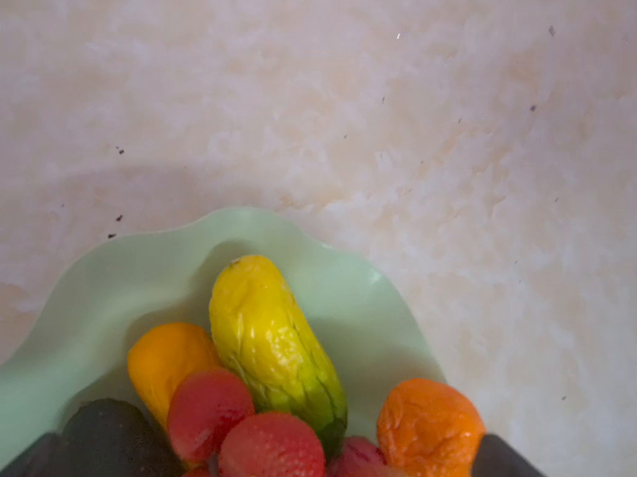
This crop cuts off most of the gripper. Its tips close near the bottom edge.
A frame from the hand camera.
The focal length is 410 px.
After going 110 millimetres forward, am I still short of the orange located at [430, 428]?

Nope

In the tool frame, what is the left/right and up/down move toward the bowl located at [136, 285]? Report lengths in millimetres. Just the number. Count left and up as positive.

[61, -27]

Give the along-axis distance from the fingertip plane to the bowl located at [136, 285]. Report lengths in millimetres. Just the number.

104

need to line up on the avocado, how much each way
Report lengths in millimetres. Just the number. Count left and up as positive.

[62, -82]

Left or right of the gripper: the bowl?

left

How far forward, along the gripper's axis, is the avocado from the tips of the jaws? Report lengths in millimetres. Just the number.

56

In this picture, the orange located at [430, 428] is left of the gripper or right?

right

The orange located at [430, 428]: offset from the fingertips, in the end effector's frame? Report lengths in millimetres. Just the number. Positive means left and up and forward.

[-74, -72, 64]

